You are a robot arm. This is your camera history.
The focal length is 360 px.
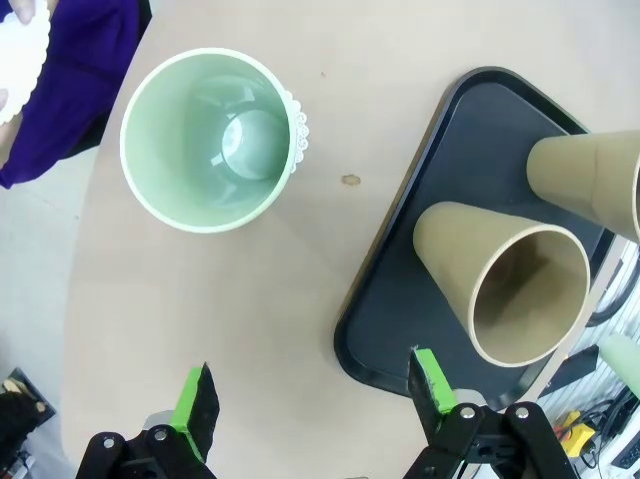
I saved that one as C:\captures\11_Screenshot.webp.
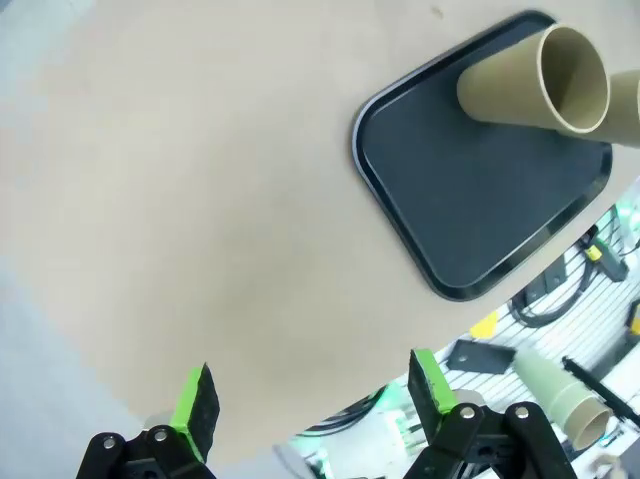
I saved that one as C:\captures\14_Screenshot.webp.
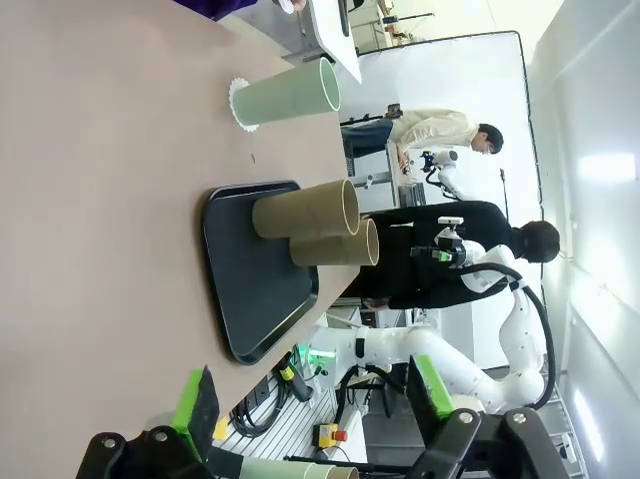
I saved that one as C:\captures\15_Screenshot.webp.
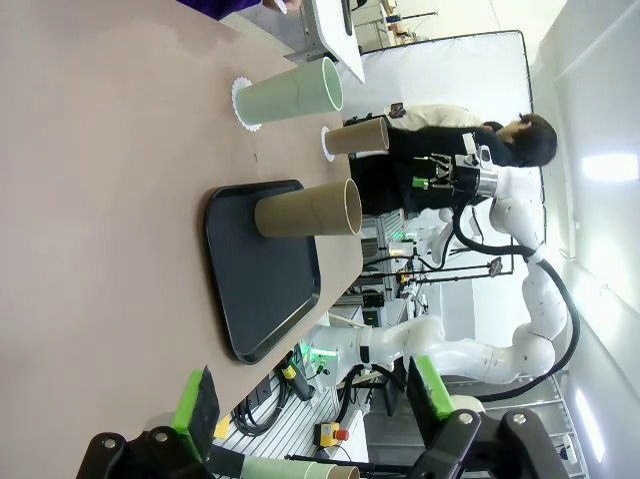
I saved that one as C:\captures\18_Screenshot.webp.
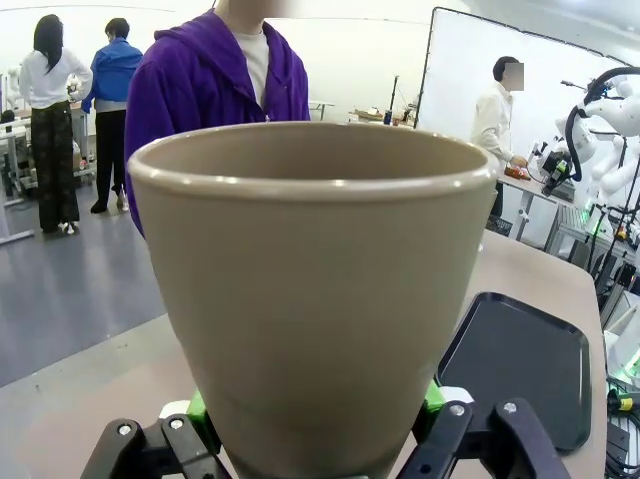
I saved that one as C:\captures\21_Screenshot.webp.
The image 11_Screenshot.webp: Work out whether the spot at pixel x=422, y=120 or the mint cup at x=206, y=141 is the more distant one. the spot at pixel x=422, y=120
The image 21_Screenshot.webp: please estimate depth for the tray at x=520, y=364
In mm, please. 498 millimetres
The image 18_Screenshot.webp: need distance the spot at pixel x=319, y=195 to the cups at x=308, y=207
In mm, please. 24 millimetres
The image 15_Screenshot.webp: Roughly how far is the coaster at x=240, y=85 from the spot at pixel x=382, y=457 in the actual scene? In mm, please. 3769 millimetres
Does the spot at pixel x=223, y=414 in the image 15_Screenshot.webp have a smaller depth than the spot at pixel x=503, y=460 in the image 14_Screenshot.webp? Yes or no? no
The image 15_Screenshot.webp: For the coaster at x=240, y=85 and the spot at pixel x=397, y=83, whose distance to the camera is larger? the spot at pixel x=397, y=83
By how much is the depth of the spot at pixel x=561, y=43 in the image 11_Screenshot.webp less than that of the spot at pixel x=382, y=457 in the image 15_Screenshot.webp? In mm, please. 2996 millimetres
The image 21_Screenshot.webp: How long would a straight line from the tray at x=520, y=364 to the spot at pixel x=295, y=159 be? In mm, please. 557 millimetres
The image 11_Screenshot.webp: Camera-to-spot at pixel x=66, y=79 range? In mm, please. 338 millimetres
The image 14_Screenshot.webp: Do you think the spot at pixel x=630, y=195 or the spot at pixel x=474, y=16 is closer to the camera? the spot at pixel x=474, y=16
